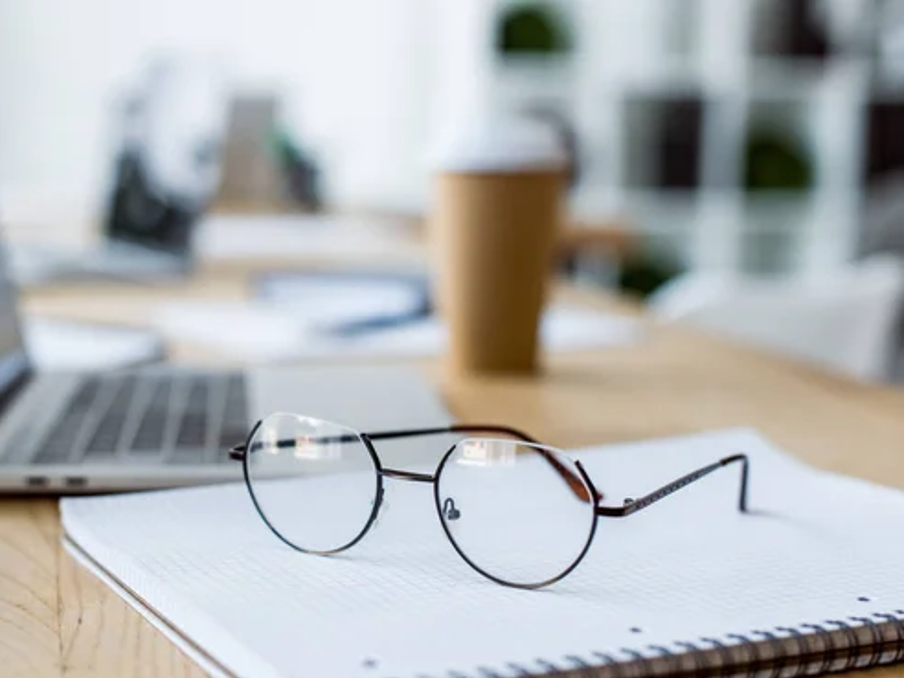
(1) Along its longest axis, how long is the paper coffee cup @ [497, 241]?
Solution: 13.4 cm
(2) Order the coffee cup lid and the metal eyeglass frame by distance to the camera: which is closest?
Solution: the metal eyeglass frame
(3) Tell me how far it is between the metal eyeglass frame @ [546, 451] and the coffee cup lid @ [500, 146].
Solution: 34.9 cm
(4) Report the depth value at the laptop keyboard.
Solution: 96.2 cm
(5) Planning a pinch grasp: is the round eyeglass lens @ [515, 509] narrower than the 10 cm finger gap? Yes or no?
Solution: yes
(6) In this image, which is closer: the paper coffee cup @ [497, 241] or the round eyeglass lens @ [515, 509]?
Solution: the round eyeglass lens
